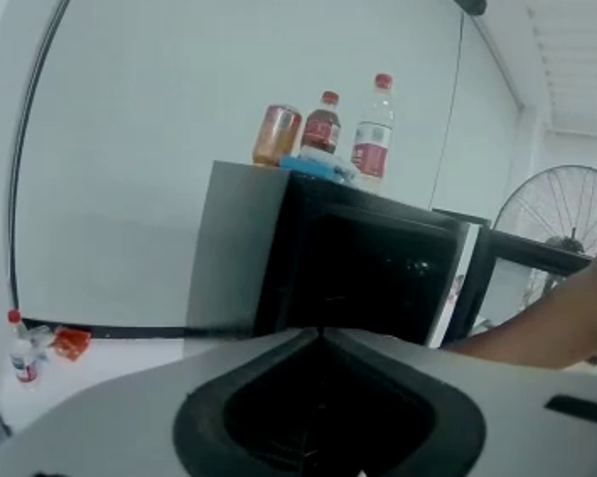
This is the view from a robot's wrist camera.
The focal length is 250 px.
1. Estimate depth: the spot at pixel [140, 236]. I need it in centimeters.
69.3
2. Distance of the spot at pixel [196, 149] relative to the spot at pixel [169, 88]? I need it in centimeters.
18.7
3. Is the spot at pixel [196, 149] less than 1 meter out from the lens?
yes
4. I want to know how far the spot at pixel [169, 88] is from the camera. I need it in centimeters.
59.0
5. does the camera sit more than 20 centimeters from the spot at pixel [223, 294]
yes
